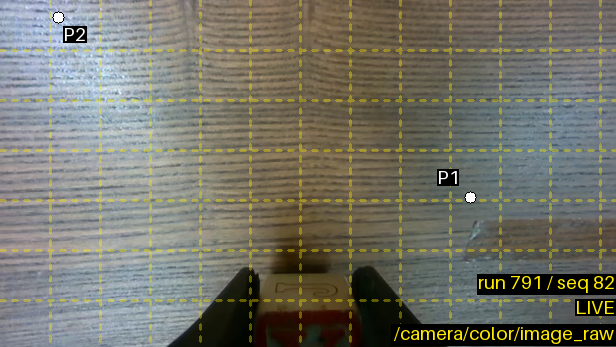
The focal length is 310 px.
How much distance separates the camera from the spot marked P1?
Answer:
11.8 cm
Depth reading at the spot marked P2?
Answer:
9.4 cm
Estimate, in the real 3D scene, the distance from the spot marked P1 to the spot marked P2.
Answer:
15.0 cm
